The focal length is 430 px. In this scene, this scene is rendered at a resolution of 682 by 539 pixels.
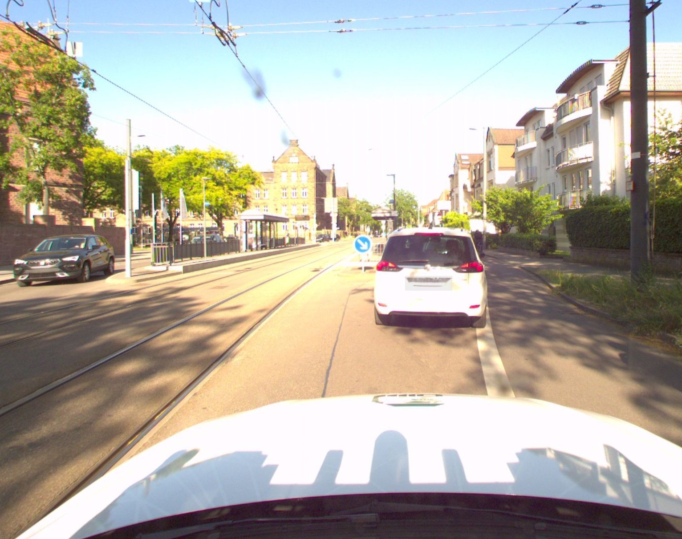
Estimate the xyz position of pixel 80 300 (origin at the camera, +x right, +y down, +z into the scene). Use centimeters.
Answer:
(-636, 69, 1198)

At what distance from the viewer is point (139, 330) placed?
7741mm

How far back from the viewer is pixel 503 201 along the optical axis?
29.1m

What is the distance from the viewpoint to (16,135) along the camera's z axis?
31.9m

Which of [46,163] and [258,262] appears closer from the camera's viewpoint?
[258,262]

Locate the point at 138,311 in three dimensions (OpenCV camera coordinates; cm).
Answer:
(-404, 81, 971)

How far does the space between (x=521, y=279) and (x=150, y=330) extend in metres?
10.6

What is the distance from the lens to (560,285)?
10.5 meters

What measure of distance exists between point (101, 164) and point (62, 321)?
183 feet

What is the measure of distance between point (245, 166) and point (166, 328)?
2074 inches

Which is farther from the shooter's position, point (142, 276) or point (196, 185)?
point (196, 185)

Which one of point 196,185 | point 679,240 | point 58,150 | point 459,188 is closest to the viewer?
point 679,240

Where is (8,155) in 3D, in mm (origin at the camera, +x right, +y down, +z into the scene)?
(-22995, -8145, 33562)

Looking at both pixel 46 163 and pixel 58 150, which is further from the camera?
pixel 46 163

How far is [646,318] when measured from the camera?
5.88m

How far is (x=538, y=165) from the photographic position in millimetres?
32133

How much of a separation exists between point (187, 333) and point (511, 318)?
17.8 ft

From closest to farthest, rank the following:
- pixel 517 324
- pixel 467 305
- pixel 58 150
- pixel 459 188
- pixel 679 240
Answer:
1. pixel 467 305
2. pixel 517 324
3. pixel 679 240
4. pixel 58 150
5. pixel 459 188

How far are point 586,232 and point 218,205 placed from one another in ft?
150

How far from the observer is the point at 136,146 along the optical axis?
74025 millimetres

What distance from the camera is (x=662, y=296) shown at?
6.29 m

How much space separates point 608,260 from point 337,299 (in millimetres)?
10930

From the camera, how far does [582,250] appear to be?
55.2ft
